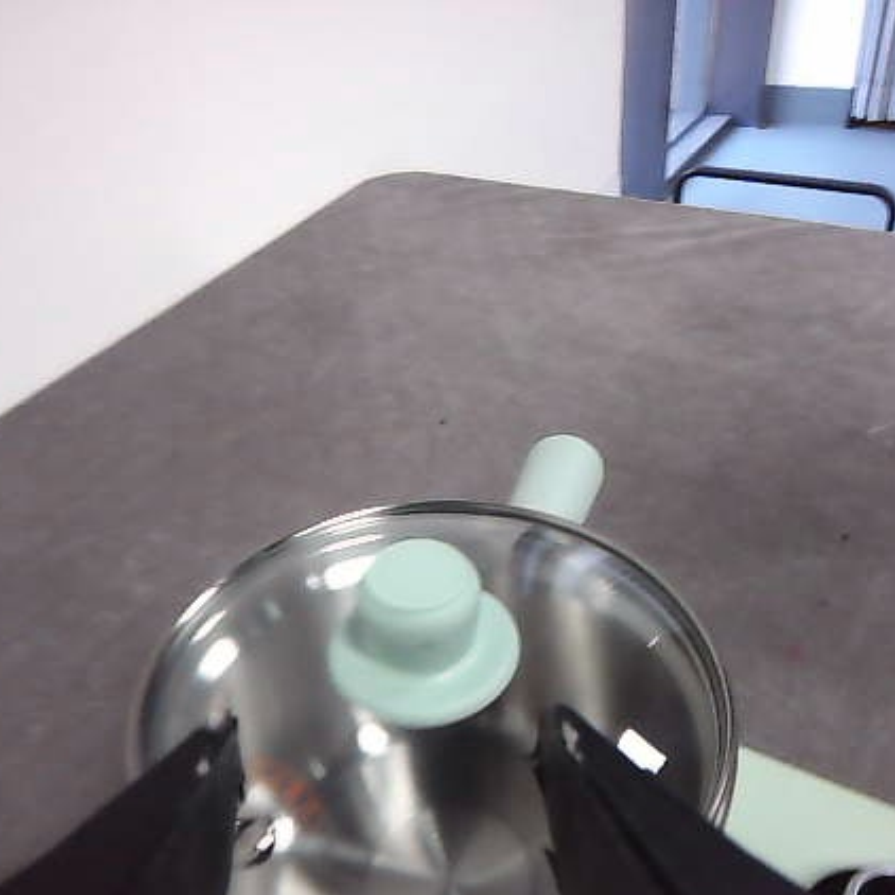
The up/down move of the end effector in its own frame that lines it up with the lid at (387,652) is 1.8 in down.
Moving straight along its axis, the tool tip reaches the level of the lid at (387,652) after 3.8 in.
